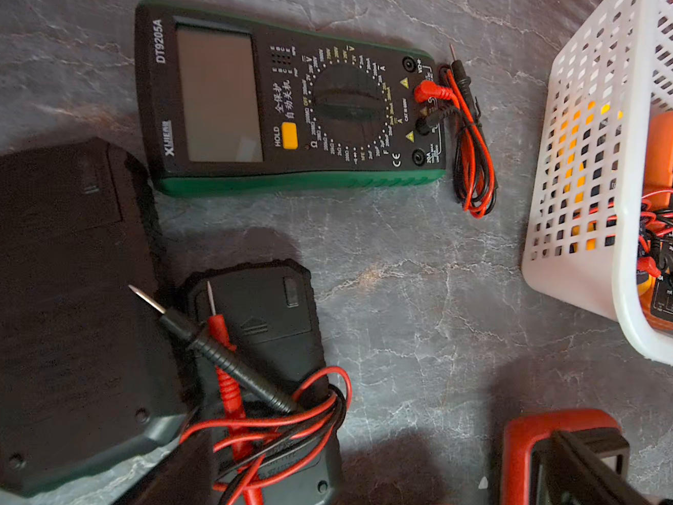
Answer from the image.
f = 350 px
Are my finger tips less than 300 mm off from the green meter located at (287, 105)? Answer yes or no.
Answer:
yes
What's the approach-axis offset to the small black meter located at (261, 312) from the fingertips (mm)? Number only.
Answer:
75
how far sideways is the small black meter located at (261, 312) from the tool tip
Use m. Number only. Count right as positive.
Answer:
-0.056
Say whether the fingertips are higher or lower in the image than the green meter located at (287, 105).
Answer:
lower
